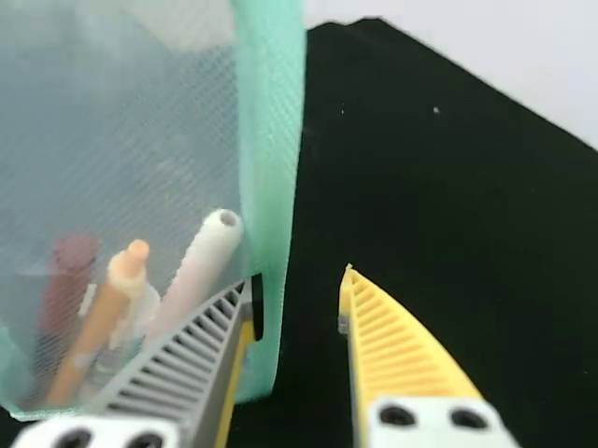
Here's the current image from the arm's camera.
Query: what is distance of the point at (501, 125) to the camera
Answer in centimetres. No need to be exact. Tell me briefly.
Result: The point at (501, 125) sits 48 cm from the camera.
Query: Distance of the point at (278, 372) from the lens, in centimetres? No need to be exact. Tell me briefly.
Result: The point at (278, 372) has a depth from the camera of 24 cm.
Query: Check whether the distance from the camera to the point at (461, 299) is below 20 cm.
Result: nope
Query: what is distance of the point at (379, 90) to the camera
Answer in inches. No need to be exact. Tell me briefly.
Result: The depth of the point at (379, 90) is 19 in.
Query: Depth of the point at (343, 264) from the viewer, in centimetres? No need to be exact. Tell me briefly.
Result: Relative to the camera, the point at (343, 264) sits at a depth of 30 cm.
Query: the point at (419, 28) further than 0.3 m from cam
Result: yep
